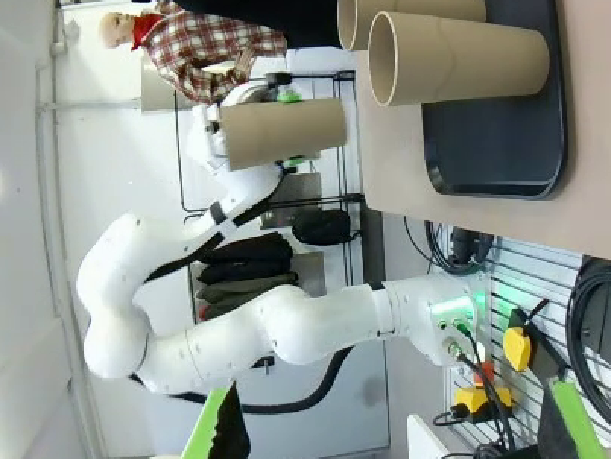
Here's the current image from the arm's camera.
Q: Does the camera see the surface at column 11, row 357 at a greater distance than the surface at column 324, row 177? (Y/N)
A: N
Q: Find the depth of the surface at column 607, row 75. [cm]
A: around 39cm
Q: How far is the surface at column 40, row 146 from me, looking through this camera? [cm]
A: around 394cm
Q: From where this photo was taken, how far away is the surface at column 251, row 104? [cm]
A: around 72cm
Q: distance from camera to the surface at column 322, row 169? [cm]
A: around 455cm
